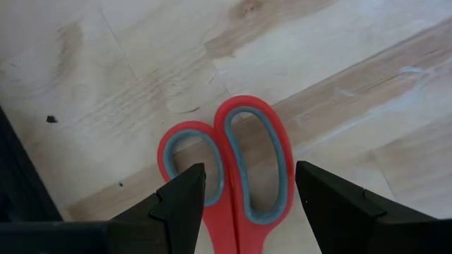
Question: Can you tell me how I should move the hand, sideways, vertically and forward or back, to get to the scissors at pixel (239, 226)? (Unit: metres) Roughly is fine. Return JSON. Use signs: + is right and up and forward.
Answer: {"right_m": 0.00, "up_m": -0.04, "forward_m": 0.00}

